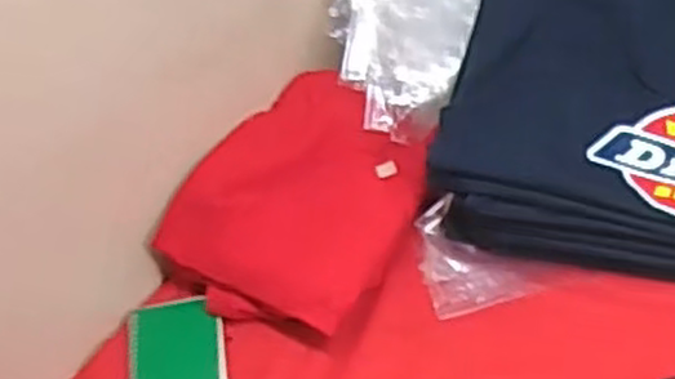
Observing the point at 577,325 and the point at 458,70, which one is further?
the point at 458,70

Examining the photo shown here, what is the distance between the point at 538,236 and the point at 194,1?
0.371m

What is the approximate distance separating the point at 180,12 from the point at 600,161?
0.395m

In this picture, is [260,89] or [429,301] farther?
[260,89]

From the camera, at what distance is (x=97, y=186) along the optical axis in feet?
2.746

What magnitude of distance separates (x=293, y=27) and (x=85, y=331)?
13.94 inches

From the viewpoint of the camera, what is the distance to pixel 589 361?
764 mm

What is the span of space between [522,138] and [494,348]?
189 millimetres

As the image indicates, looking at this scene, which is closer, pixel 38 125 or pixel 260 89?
pixel 38 125

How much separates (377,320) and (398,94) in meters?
0.216

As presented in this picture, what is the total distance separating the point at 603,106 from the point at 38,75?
1.573 ft

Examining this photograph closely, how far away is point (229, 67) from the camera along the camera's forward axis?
0.904 meters

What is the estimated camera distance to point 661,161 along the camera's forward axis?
32.48 inches

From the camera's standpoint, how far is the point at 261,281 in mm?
842

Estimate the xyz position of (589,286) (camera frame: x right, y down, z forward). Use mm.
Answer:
(225, 87, 821)

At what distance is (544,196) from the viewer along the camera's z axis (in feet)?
2.685

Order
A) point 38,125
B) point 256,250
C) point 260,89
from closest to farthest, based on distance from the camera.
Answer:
point 38,125 < point 256,250 < point 260,89

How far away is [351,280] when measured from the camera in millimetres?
844

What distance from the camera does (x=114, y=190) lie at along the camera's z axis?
2.798 ft

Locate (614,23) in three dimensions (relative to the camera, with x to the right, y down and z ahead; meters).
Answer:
(0.251, -0.150, 0.837)

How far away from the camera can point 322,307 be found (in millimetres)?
825

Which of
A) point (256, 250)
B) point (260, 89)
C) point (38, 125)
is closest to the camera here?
point (38, 125)

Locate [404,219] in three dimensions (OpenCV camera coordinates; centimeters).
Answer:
(6.4, 2.9, 88.5)
